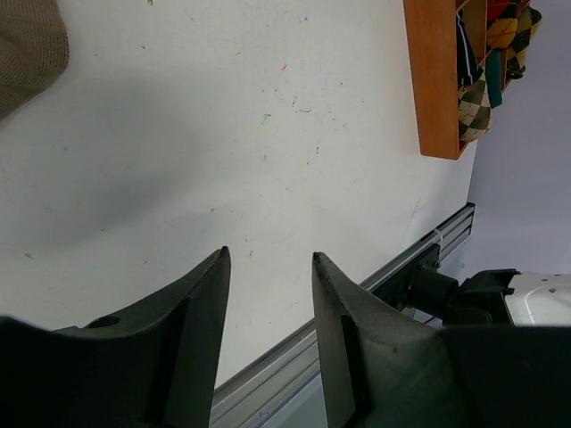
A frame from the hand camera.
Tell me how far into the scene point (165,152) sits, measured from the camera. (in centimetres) 20.7
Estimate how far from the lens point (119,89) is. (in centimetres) 18.0
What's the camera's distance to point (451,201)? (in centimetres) 61.2
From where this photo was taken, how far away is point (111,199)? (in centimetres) 19.1
